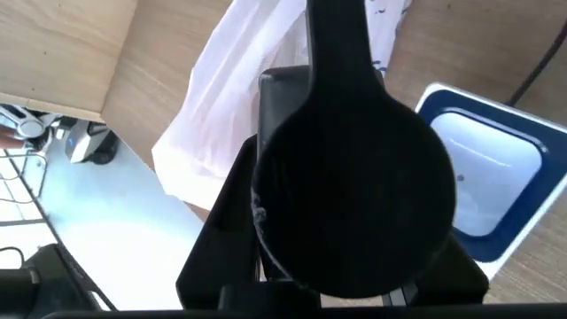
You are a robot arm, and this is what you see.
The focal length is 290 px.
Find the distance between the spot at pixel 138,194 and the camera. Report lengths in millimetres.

1708 mm.

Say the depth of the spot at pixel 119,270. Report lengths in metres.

1.691 m.

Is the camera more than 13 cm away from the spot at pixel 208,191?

Yes.

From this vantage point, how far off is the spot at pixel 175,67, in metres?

0.459 m.

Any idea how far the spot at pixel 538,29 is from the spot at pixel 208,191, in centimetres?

30.9 cm.

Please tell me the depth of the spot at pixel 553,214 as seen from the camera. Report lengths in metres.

0.216 m.

